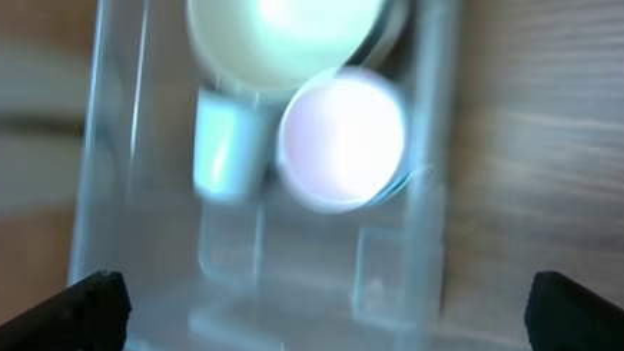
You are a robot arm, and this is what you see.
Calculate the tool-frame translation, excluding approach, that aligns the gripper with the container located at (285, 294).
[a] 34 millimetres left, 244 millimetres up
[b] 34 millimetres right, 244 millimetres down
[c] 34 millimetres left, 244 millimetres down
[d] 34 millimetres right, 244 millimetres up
[c] 34 millimetres left, 244 millimetres down
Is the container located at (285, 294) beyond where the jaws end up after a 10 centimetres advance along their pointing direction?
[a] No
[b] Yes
[b] Yes
